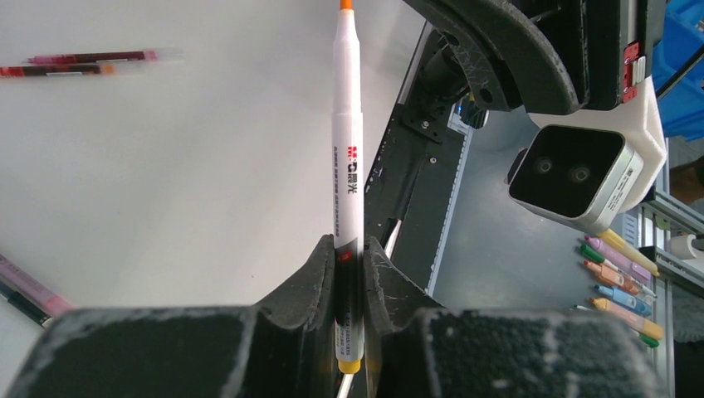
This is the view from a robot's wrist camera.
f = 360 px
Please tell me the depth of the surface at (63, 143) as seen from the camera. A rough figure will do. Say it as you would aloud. three hundred fifty-seven millimetres
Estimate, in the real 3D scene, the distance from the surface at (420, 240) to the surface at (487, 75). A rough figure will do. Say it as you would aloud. three hundred thirty-eight millimetres
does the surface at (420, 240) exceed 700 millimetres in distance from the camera no
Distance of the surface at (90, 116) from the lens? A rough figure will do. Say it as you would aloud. three hundred seventy-two millimetres
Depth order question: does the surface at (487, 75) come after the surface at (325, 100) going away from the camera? no
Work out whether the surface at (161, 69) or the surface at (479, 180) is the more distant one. the surface at (479, 180)
